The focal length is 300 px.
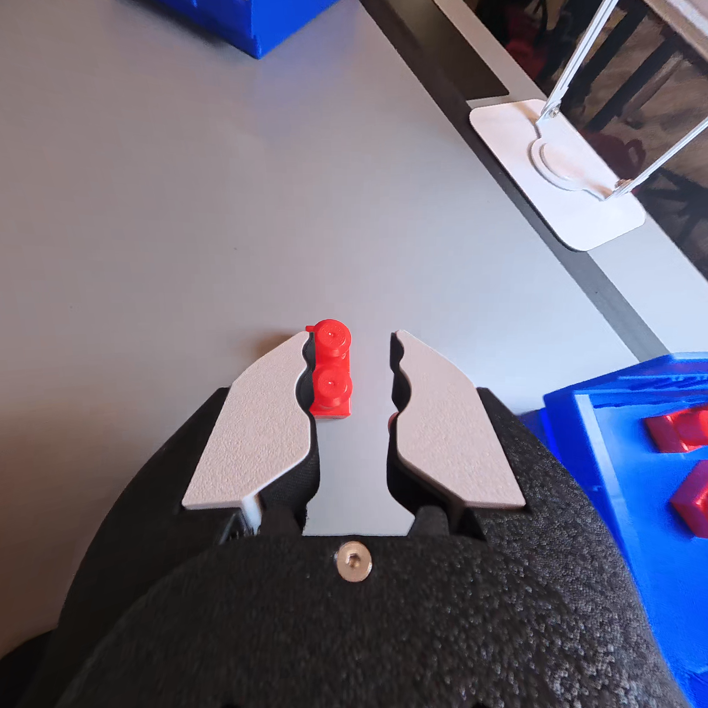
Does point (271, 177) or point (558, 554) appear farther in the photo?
point (271, 177)

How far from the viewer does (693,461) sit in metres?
0.266

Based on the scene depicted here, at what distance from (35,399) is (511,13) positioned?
2.414m

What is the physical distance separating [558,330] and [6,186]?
0.465 meters

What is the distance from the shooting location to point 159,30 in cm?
30.3

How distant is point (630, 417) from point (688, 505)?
0.072 meters

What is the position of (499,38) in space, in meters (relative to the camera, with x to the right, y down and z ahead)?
(0.750, -1.624, 1.531)

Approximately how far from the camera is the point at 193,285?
0.729ft

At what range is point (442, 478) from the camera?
0.067m

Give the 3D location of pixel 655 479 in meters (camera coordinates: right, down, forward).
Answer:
(0.255, 0.107, 0.251)

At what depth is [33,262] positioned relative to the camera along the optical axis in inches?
7.97

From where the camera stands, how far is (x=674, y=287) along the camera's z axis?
0.349 meters

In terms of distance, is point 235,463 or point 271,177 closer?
point 235,463

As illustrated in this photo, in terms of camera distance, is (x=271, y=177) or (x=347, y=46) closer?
(x=271, y=177)

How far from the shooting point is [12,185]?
21.7 cm

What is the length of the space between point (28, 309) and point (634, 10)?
2186 millimetres

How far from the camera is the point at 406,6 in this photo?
0.429 metres
